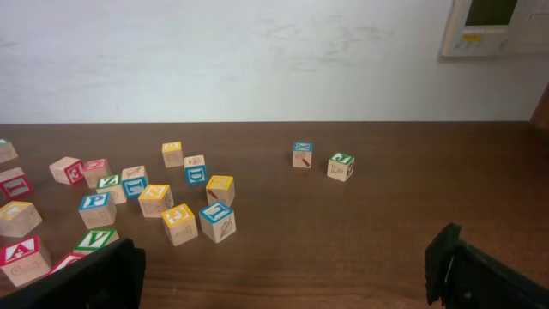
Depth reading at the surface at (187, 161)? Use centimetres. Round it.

About 42 centimeters.

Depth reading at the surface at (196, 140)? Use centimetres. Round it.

About 56 centimeters.

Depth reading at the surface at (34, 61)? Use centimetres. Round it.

About 57 centimeters.

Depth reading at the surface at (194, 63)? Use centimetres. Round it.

About 57 centimeters.

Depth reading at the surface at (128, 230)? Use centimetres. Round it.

About 34 centimeters.

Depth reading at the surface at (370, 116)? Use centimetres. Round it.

About 63 centimeters.

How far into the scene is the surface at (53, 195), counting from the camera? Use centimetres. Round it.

About 41 centimeters.

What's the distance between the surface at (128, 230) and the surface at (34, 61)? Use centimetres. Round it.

About 48 centimeters.

